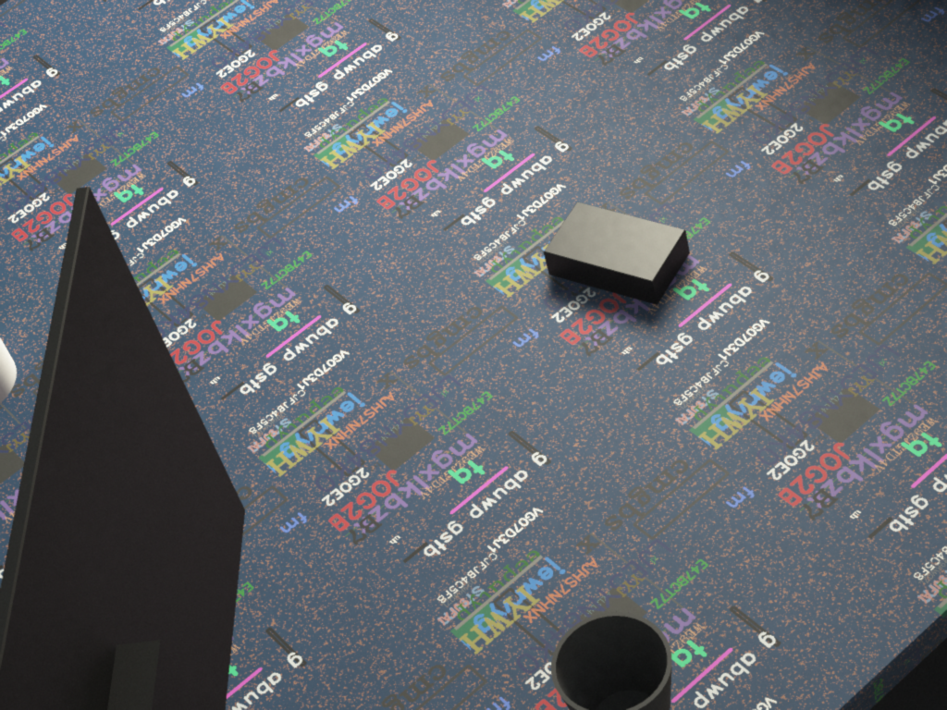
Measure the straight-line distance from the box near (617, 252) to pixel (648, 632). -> About 0.38 meters apart.
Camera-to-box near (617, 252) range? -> 1.59 meters.
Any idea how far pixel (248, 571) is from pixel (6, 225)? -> Roughly 0.47 meters in a straight line.
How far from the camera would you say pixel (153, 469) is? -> That's 1.23 meters.
